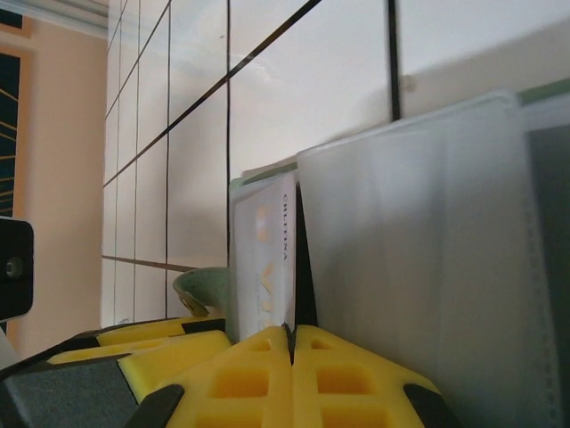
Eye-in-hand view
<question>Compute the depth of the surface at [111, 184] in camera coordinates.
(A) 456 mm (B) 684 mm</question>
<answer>(A)</answer>
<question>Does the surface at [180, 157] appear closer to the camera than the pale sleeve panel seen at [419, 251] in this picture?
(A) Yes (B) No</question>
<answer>(B)</answer>
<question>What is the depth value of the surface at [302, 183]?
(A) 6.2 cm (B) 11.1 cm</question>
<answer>(B)</answer>
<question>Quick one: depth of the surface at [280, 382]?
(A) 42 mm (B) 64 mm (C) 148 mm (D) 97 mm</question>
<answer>(B)</answer>
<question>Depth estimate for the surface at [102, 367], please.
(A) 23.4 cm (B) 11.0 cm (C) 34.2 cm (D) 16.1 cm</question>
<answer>(B)</answer>
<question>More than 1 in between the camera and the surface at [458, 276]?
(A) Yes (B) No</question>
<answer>(A)</answer>
